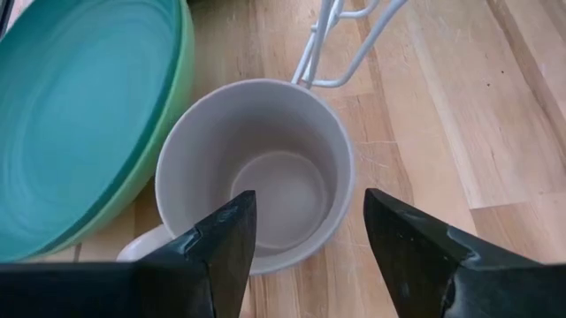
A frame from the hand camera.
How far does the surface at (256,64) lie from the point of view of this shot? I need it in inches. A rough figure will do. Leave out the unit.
11
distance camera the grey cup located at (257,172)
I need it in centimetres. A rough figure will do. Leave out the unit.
25
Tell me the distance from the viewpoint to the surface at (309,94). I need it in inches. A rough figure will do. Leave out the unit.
6
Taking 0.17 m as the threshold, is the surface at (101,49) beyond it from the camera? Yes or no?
yes
